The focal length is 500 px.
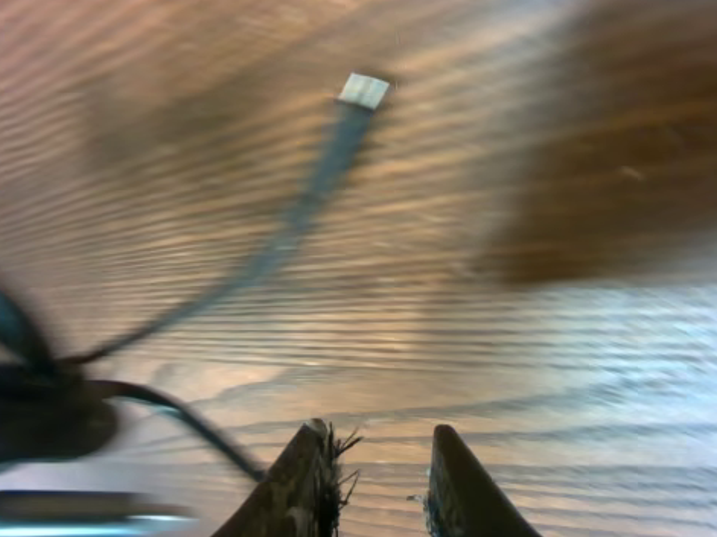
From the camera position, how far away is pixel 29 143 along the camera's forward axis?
0.198m

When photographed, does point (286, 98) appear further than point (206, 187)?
No

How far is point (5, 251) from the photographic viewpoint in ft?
0.842

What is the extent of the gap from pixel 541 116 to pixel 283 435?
0.151m

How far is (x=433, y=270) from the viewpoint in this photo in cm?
12.2

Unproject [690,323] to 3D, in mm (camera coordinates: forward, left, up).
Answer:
(94, -66, -11)

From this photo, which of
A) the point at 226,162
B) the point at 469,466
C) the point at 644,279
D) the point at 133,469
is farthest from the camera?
the point at 133,469

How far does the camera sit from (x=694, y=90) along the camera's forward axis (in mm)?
78

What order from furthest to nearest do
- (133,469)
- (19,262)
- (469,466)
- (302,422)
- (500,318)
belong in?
(133,469) > (19,262) > (302,422) > (500,318) > (469,466)

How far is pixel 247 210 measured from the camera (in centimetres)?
14.8

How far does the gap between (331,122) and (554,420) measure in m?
0.093

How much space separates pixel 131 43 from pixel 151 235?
0.064 m

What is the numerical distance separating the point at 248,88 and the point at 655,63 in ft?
0.305

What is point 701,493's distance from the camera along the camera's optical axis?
0.108 metres

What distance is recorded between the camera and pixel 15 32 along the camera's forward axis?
172mm

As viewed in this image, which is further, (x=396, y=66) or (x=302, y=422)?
(x=302, y=422)

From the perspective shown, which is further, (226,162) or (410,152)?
(226,162)

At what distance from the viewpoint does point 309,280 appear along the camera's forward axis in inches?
5.79

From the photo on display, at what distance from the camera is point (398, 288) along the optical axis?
130 mm

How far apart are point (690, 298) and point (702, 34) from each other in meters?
0.048

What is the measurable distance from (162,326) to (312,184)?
110mm

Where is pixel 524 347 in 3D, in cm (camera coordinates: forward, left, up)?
(11.7, -4.0, -1.9)

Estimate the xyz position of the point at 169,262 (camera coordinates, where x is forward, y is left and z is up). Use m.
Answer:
(0.182, 0.068, 0.002)
